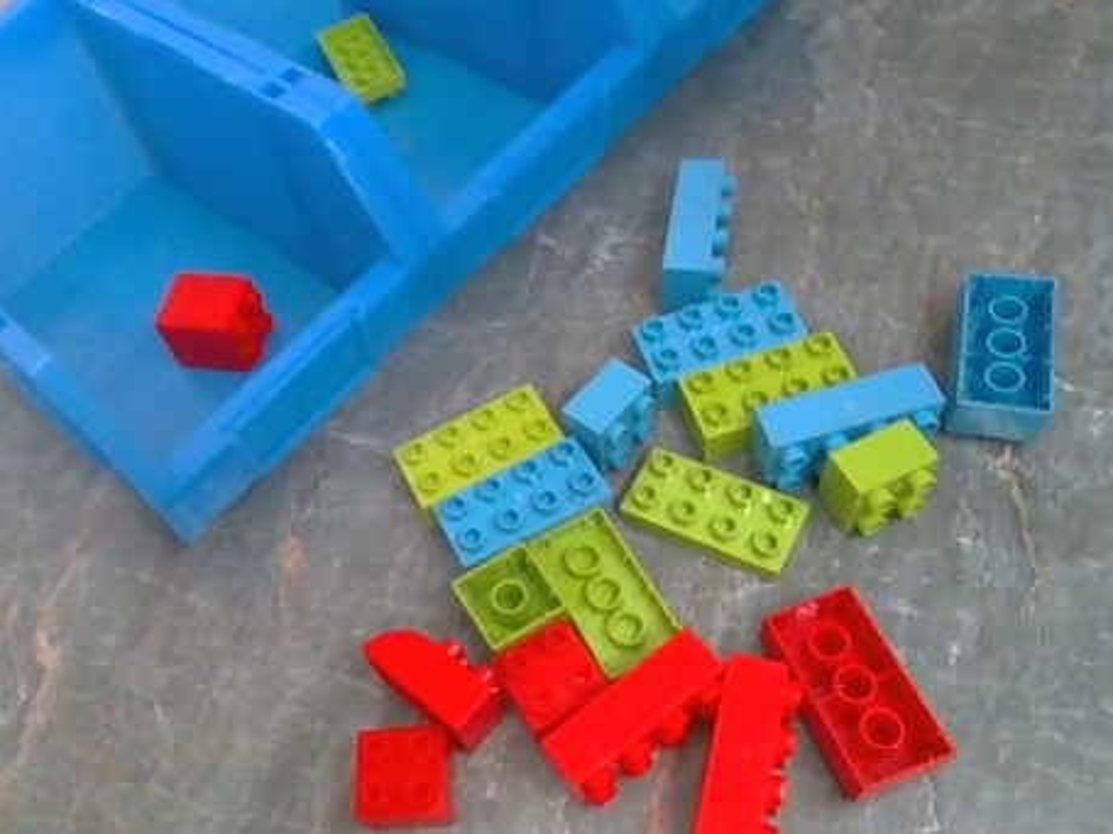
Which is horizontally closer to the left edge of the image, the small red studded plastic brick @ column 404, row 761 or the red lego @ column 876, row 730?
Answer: The small red studded plastic brick.
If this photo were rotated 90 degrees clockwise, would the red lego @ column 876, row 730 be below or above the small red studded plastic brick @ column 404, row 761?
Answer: Below.
